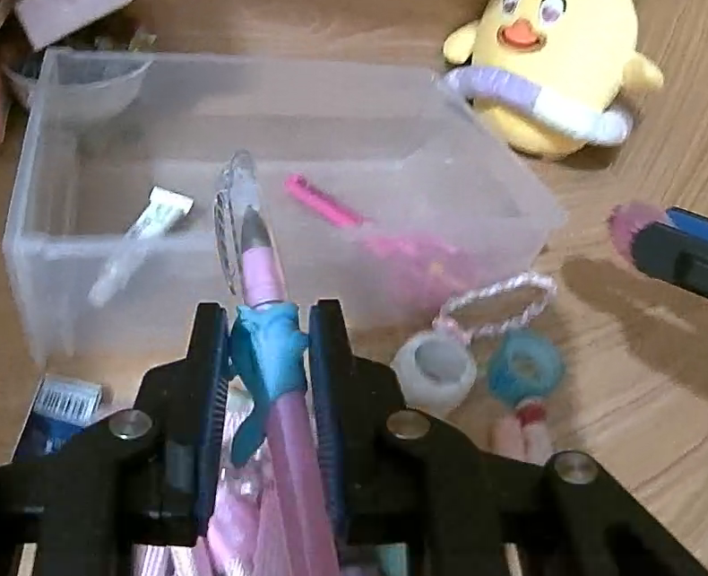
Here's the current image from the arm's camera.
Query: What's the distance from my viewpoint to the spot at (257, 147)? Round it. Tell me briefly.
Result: Looks like 35 centimetres.
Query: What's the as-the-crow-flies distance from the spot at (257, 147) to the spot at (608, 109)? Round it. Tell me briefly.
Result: Roughly 29 centimetres in a straight line.
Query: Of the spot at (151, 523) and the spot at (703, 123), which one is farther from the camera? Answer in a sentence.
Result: My answer is the spot at (703, 123).
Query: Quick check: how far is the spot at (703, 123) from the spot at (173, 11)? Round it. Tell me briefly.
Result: About 45 centimetres apart.
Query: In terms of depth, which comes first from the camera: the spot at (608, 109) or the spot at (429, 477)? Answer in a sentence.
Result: It's the spot at (429, 477).
